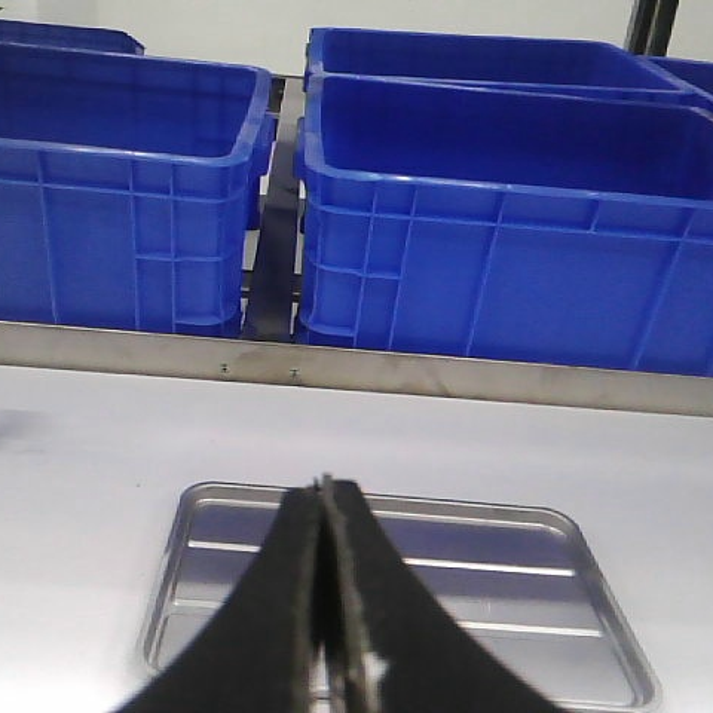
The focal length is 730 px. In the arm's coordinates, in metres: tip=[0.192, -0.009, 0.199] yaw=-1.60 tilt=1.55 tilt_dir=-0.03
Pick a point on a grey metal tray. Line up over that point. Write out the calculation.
Grey metal tray: at (516, 575)
Going straight down, the gripper lands: below the picture
Offset right in the picture ~ 0.118 m
Offset up in the picture ~ 0.233 m
Picture right, in the arm's axes = (cos(yaw), sin(yaw)) = (cos(-1.60), sin(-1.60)) = (-0.029, -1.000)
Picture up, in the arm's axes = (-sin(yaw), cos(yaw)) = (1.000, -0.029)
Move = offset right * picture right + offset up * picture up = 0.118 * (-0.029, -1.000) + 0.233 * (1.000, -0.029) = (0.230, -0.125) m
New position = tip + move = (0.192, -0.009) + (0.230, -0.125) = (0.422, -0.134) m
Length of the move = sqrt(0.230**2 + (-0.125)**2) = 0.262 m
Lined up already (within 0.02 m)? 0.262 >= 0.02, so no
